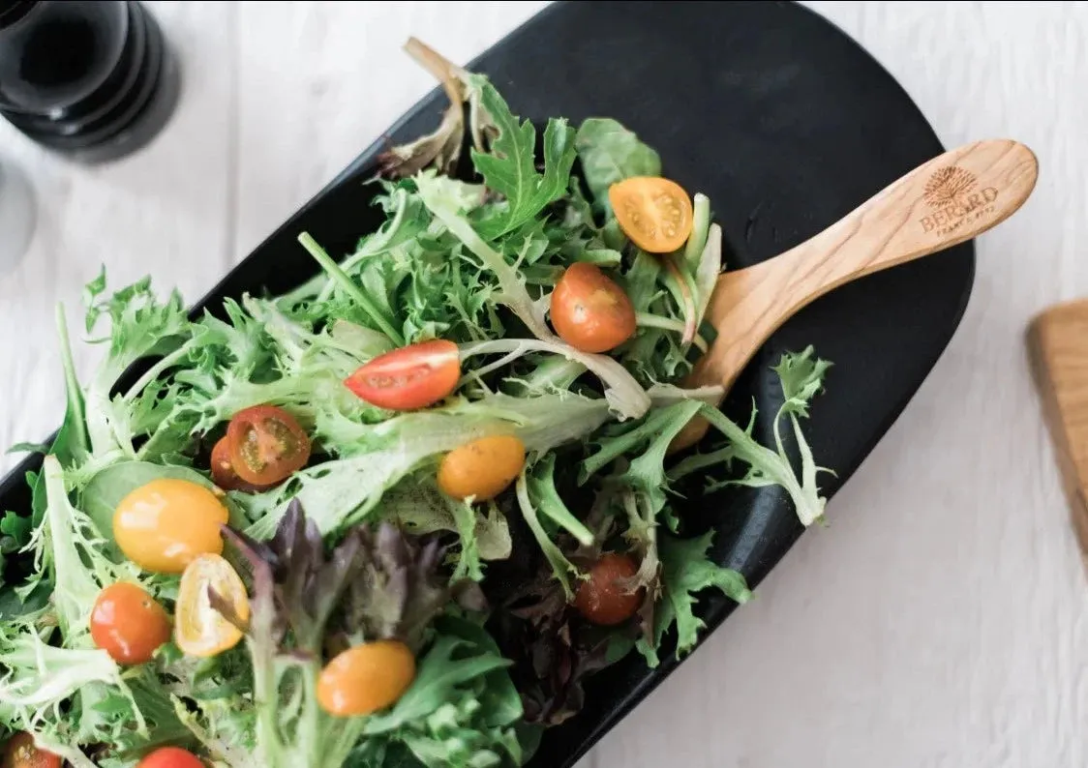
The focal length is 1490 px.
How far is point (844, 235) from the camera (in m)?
0.454
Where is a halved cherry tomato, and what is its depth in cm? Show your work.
Position in the image: (408, 375)
Opposite edges: (351, 391), (461, 363)
Size in pixels = √((461 − 351)² + (391 − 363)²) = 114 px
Real size ≈ 3.1 cm
Distance = focal length × real size / size in pixels = 1490 × 3.1 / 114 = 40.5 cm
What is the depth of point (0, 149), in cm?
56.1
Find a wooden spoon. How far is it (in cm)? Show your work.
Position in the image: (862, 251)
Opposite edges: (670, 446), (1029, 149)
Size in pixels = √((1029 − 670)² + (446 − 149)²) = 466 px
Real size ≈ 14.1 cm
Distance = focal length × real size / size in pixels = 1490 × 14.1 / 466 = 45.1 cm
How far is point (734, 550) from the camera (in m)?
0.448
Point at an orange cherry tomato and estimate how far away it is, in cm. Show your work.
Position in the image: (168, 524)
Opposite edges: (113, 534), (227, 515)
Size in pixels = √((227 − 113)² + (534 − 515)²) = 116 px
Real size ≈ 3.2 cm
Distance = focal length × real size / size in pixels = 1490 × 3.2 / 116 = 41.1 cm
